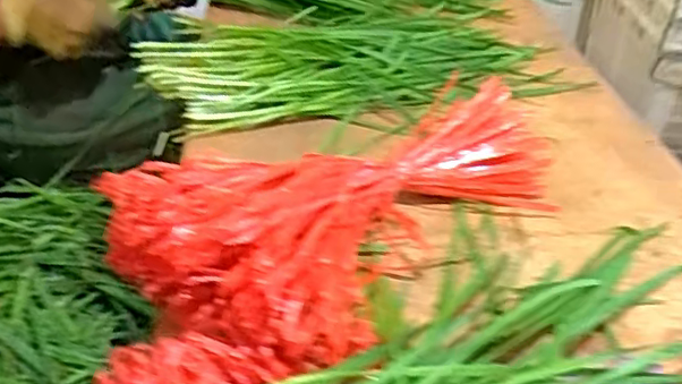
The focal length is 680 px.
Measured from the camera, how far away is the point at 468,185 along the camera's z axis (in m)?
0.55

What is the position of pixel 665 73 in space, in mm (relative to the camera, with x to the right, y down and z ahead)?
(803, -294, 1663)

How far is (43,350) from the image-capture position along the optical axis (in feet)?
2.35

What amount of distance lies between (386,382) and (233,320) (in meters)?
0.09

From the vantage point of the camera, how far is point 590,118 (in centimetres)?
70.6

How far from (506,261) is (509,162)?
92mm

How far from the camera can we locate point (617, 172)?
622 millimetres

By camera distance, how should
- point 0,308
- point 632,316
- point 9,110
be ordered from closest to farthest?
point 632,316 → point 0,308 → point 9,110

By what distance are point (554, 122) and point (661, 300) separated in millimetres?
262

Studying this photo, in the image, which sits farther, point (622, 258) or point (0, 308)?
point (0, 308)

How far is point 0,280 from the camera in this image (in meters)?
0.75

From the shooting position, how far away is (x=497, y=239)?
0.53m

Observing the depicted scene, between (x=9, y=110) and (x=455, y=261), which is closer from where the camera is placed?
(x=455, y=261)

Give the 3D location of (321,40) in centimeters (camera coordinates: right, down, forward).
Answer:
(-2.0, -15.6, 69.7)

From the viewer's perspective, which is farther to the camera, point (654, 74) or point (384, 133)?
point (654, 74)

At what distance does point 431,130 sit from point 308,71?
0.15 metres

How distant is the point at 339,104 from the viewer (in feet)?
2.17

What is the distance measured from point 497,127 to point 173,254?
309 millimetres

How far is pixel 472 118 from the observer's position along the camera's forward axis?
1.873ft

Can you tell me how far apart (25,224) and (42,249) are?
0.05 meters

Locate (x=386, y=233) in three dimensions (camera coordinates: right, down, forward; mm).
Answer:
(35, 32, 514)

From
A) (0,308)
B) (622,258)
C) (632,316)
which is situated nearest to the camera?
(632,316)

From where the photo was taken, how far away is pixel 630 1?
5.892 ft
